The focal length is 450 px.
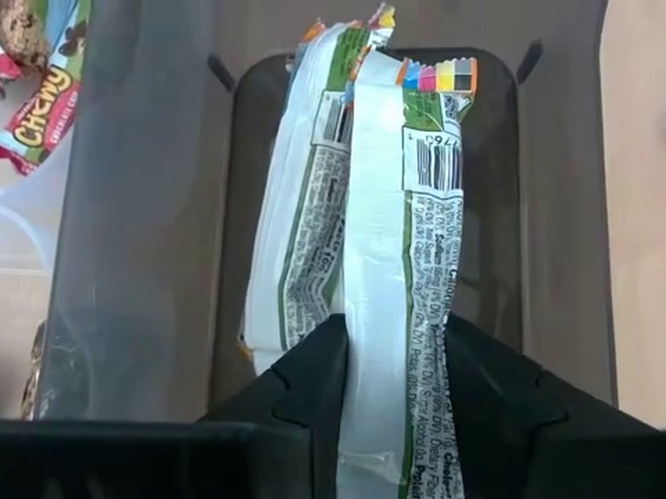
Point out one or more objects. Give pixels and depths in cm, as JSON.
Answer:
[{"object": "silver-white bar", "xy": [391, 264], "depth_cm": 10.3}]

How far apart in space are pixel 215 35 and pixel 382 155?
0.372 ft

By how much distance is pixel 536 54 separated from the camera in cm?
16.6

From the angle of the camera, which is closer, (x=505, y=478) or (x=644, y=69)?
(x=505, y=478)

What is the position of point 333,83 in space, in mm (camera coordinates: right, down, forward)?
(0, -56, 151)

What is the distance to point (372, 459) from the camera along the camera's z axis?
94 millimetres

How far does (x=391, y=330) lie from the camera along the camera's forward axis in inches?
3.84

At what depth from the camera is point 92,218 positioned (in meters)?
0.119

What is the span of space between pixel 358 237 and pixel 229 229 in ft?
0.323

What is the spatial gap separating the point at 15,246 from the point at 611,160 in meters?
0.259

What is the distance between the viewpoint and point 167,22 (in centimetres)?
15.4

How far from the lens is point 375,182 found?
111 millimetres

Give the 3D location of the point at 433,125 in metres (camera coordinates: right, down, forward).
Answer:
(0.027, -0.033, 0.119)

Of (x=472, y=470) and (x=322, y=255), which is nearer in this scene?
(x=472, y=470)

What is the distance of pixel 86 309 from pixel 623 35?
0.739ft

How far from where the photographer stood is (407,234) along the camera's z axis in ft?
0.349

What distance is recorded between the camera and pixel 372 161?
11.3 centimetres

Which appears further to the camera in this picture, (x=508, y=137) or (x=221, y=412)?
(x=508, y=137)
